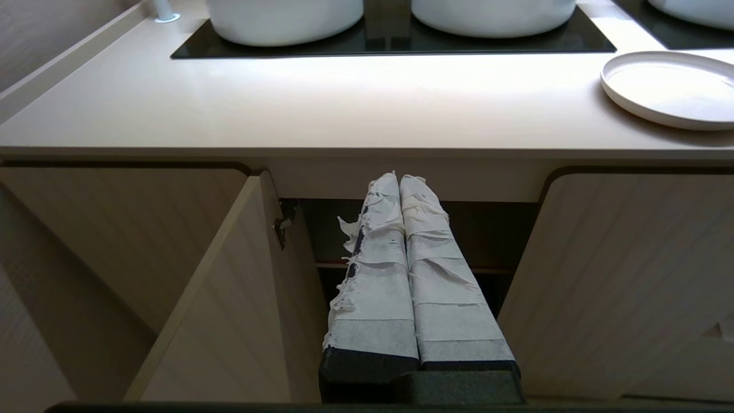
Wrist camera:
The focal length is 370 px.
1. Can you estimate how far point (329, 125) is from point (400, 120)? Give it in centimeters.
9.9 cm
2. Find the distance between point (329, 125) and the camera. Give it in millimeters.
518 mm
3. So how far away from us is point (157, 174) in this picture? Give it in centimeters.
53.7 cm
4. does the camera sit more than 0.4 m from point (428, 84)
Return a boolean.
true
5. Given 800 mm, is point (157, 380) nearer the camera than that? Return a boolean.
true
